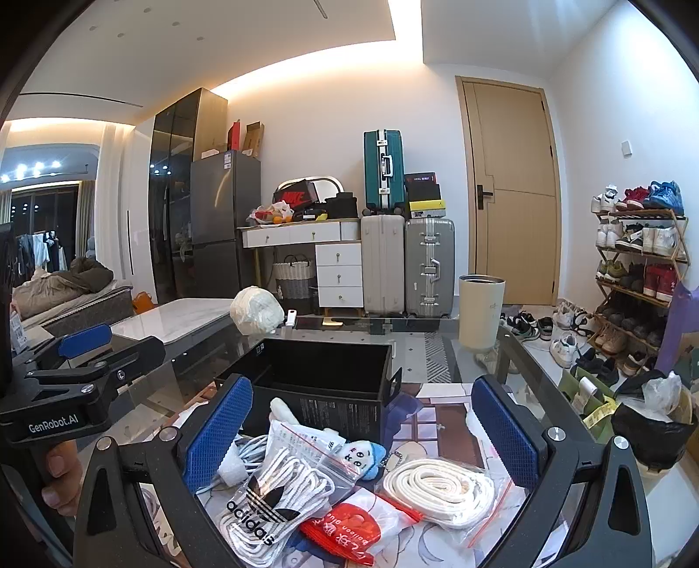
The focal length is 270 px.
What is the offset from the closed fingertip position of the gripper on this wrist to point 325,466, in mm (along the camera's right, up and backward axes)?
(-29, -87, -44)

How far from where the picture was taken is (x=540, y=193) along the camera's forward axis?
184.7 centimetres

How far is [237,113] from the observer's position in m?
2.107

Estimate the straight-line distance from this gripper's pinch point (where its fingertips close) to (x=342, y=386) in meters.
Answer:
0.229

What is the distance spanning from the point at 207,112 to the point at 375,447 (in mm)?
3026

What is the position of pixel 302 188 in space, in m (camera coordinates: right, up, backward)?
(-0.496, 0.947, -2.059)

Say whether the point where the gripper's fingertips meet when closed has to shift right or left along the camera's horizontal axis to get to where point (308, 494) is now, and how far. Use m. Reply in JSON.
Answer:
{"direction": "left", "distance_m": 0.039}

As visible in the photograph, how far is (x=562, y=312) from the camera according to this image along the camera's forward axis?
1.549 m

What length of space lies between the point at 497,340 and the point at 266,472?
47.3cm

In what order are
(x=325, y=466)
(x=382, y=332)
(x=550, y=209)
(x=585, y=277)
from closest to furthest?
(x=325, y=466) < (x=382, y=332) < (x=585, y=277) < (x=550, y=209)

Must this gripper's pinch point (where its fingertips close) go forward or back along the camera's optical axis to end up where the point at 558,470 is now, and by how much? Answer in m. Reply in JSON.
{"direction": "back", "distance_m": 0.085}

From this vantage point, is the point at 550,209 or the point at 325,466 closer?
the point at 325,466

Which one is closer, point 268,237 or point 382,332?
point 382,332

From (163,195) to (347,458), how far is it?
300.7 cm

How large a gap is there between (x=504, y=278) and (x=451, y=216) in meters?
0.719

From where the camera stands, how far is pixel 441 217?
1.737 m

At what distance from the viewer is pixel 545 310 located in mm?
1963

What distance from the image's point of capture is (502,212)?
1.976 meters

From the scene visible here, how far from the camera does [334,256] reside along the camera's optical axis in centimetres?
189.1

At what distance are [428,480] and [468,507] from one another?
43 millimetres

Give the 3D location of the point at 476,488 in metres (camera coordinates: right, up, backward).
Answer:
(0.091, -0.147, -0.161)

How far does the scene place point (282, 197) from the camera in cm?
208.0

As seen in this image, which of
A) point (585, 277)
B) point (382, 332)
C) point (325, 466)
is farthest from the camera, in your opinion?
point (585, 277)

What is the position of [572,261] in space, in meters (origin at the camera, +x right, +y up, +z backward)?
(1.845, 0.358, -1.803)

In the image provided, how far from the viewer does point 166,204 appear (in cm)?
205.5

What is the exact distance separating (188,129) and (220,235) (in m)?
1.269

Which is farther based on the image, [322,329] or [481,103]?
[481,103]
